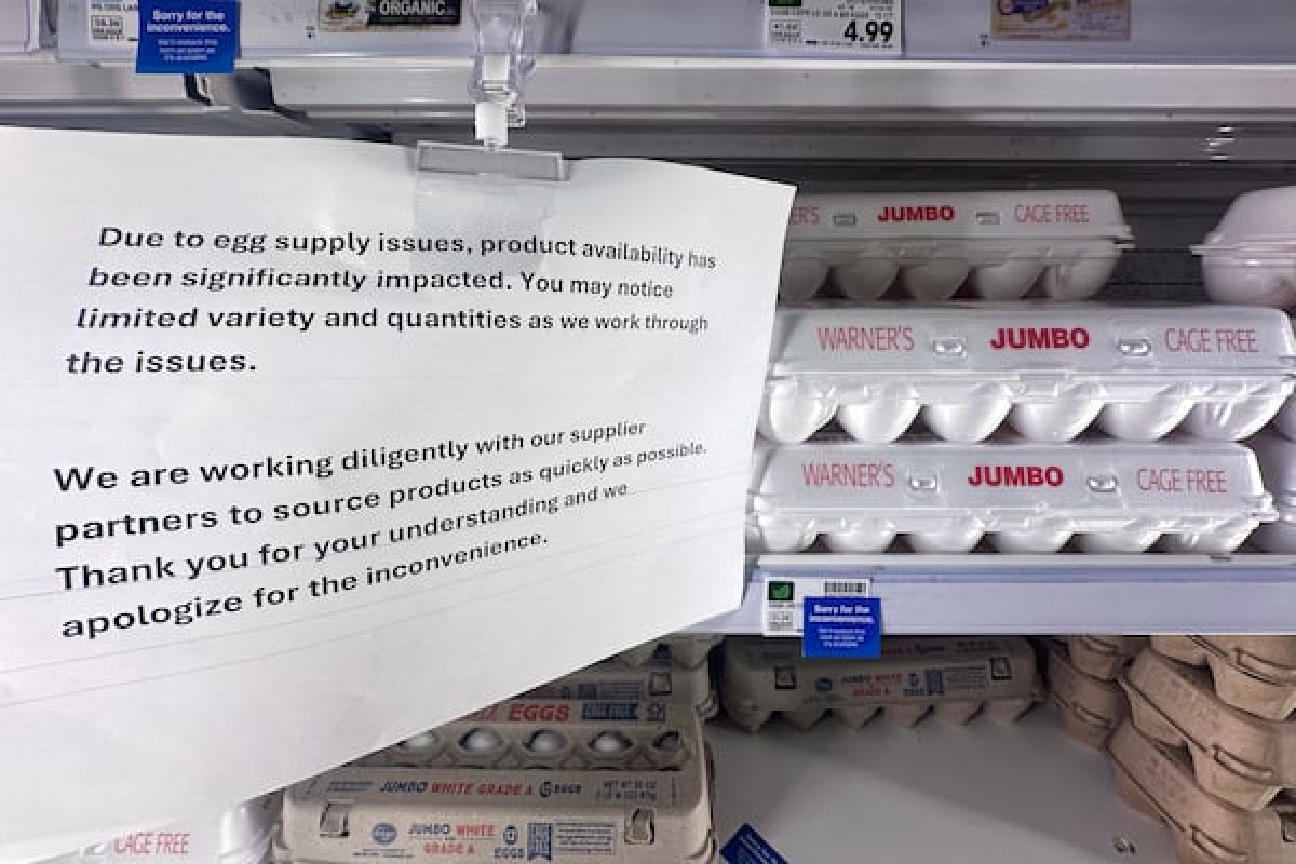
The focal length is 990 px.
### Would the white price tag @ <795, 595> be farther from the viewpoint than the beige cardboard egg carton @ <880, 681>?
No.

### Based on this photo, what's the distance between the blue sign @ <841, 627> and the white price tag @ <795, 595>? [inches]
1.2 in.

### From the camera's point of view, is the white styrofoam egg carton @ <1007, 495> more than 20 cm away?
Yes.

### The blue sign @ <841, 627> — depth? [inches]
22.4 in.

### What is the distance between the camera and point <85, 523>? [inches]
15.6 in.

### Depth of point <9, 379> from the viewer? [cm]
38.2 cm.

